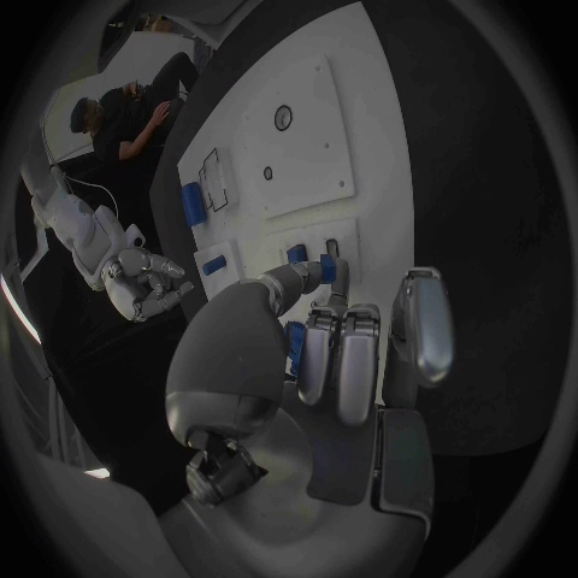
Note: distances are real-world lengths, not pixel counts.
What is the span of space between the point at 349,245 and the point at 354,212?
0.025 metres

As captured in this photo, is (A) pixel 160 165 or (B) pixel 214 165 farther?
(A) pixel 160 165

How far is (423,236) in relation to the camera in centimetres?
11.2

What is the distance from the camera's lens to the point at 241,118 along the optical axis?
161 millimetres

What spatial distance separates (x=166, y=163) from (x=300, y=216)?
42.7cm

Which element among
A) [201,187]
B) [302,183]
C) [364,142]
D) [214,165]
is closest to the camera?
[364,142]

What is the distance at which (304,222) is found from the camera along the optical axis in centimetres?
17.0

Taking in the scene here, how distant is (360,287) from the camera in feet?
0.520

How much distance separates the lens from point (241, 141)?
0.175m

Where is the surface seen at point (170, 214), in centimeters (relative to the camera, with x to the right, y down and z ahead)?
(-34.8, -17.4, 37.8)

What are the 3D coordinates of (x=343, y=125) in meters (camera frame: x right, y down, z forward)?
(0.044, -0.112, 0.109)

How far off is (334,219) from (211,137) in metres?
0.221

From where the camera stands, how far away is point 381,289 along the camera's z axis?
147mm

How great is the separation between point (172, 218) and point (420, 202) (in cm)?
52.8

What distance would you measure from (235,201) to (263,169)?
6.1 centimetres

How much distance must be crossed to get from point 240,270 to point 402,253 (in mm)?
216

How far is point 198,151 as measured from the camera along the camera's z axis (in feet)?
0.733

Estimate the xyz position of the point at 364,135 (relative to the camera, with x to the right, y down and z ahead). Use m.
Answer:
(0.061, -0.106, 0.109)

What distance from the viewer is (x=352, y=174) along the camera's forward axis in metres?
0.121

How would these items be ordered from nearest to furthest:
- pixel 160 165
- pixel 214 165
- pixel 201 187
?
pixel 214 165, pixel 201 187, pixel 160 165

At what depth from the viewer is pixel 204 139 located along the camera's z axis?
20.7cm

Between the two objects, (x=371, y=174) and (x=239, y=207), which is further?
(x=239, y=207)
